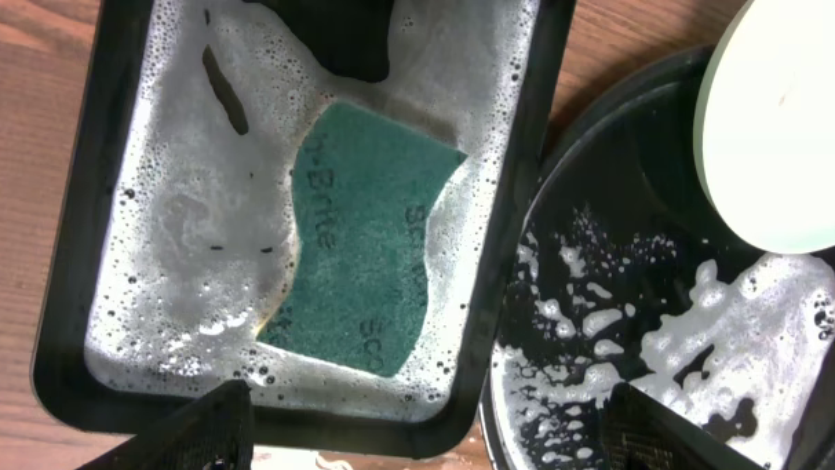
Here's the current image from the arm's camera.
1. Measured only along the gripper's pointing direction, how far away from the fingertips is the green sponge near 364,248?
roughly 11.4 cm
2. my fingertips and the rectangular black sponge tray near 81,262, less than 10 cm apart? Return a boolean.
false
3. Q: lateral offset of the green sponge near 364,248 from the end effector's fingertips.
2.9 cm to the left
